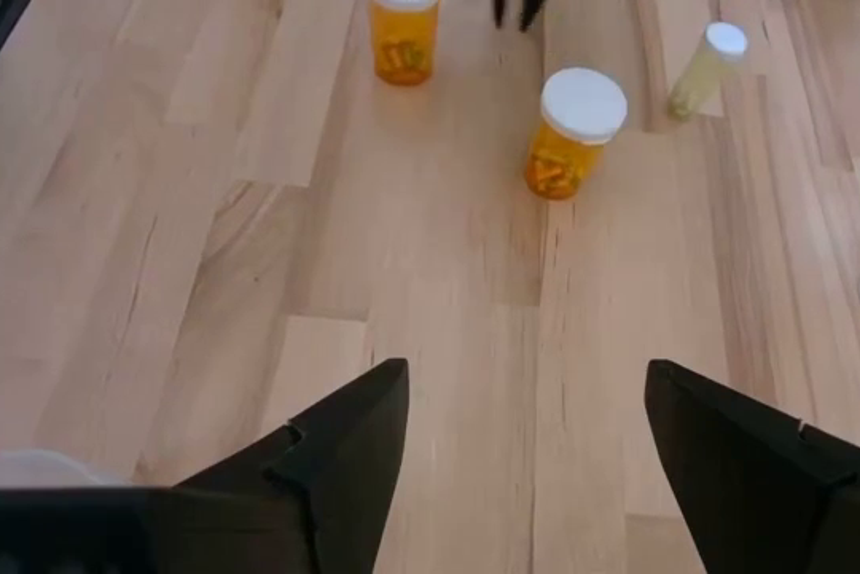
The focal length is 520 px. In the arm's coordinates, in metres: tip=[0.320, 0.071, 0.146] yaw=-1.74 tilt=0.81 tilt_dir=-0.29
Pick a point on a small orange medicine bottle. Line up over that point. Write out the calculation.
Small orange medicine bottle: at (582, 96)
Spot straight below the gripper: (467, 469)
Gap right in the image: about 0.051 m
Gap up in the image: about 0.181 m
Image right, in the arm's axes = (cos(yaw), sin(yaw)) = (cos(-1.74), sin(-1.74)) = (-0.168, -0.986)
Image up, in the arm's axes = (-sin(yaw), cos(yaw)) = (0.986, -0.168)
Move = gap right * image right + gap up * image up = 0.051 * (-0.168, -0.986) + 0.181 * (0.986, -0.168) = (0.170, -0.081) m
Target = tip + move = (0.320, 0.071) + (0.170, -0.081) = (0.490, -0.010) m
Length of the move = sqrt(0.170^2 + (-0.081)^2) = 0.188 m
Already lined up (within 0.02 m)? 0.188 >= 0.02, so no
